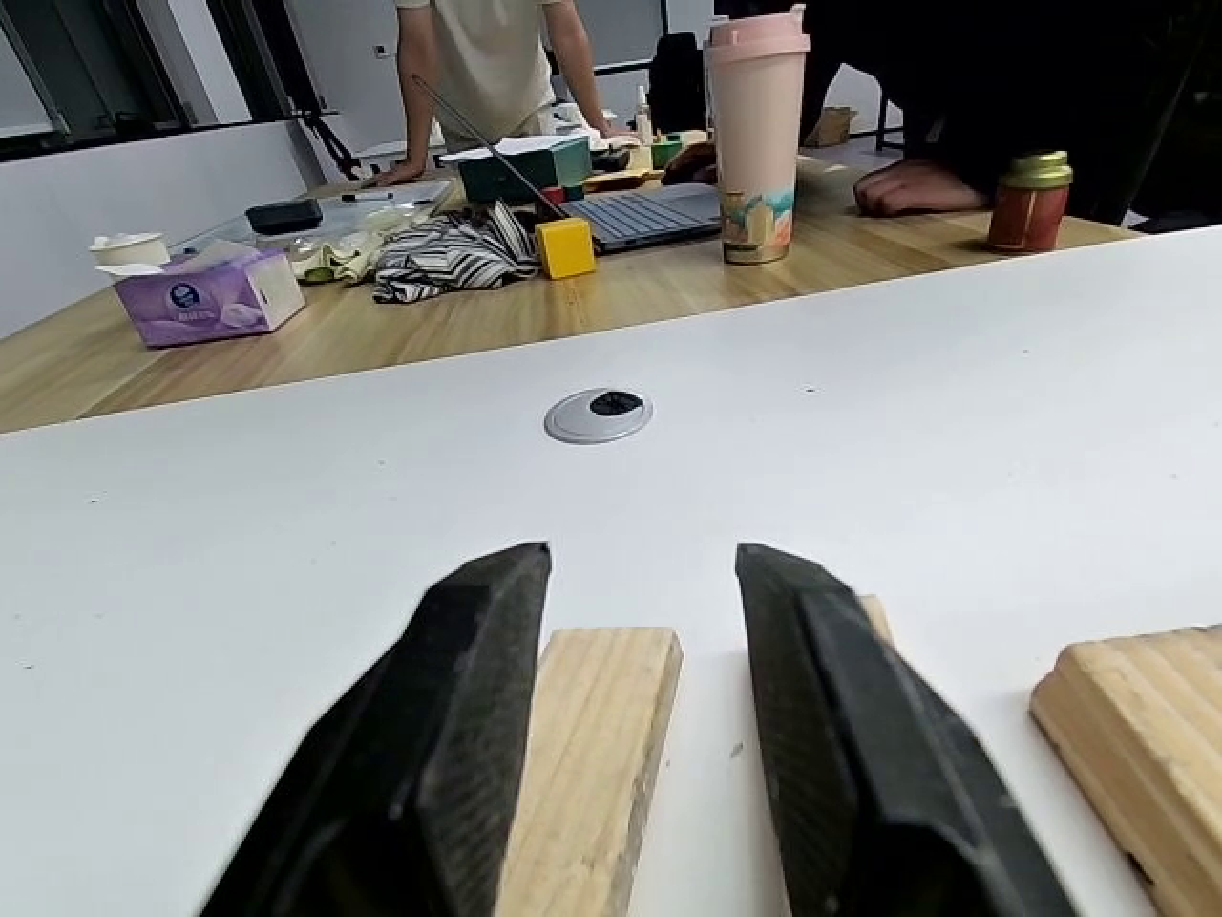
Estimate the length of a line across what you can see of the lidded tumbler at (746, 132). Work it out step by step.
Physical span ≈ 6.9 cm
Endpoints: (713, 132), (799, 132)
Apparent span = 799 − 713 = 86 px
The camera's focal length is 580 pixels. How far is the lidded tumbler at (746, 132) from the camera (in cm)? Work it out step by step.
Distance = focal length × physical span / apparent span = 580 × 6.9 / 86 = 46.5 cm
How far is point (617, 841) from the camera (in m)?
0.110
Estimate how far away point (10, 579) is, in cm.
23.9
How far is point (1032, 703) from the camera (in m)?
0.135
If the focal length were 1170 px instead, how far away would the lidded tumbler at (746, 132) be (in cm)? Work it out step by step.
Distance = focal length × physical span / apparent span = 1170 × 6.9 / 86 = 93.9 cm
